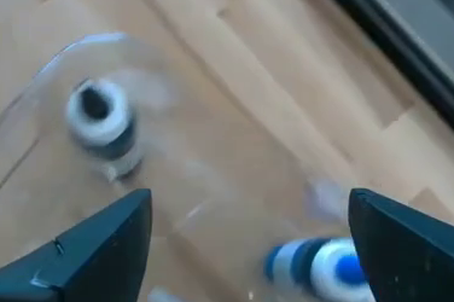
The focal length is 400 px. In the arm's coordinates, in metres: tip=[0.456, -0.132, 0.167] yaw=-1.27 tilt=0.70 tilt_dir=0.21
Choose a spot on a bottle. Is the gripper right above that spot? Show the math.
Bottle: pixel (99, 110)
Where the gripper would land: (216, 252)
Error right in the image ≈ -0.064 m
Error up in the image ≈ 0.057 m
Image right, in the arm's axes = (cos(yaw), sin(yaw)) = (cos(-1.27), sin(-1.27)) = (0.296, -0.955)
Image up, in the arm's axes = (-sin(yaw), cos(yaw)) = (0.955, 0.296)
Move = error right × image right + error up × image up = -0.064 × (0.296, -0.955) + 0.057 × (0.955, 0.296) = (0.035, 0.078) m
New position = tip + move = (0.456, -0.132) + (0.035, 0.078) = (0.491, -0.054) m
Distance to move = √(0.035² + 0.078²) = 0.085 m
Lined up (within 0.02 m)? 0.085 ≥ 0.02, so no
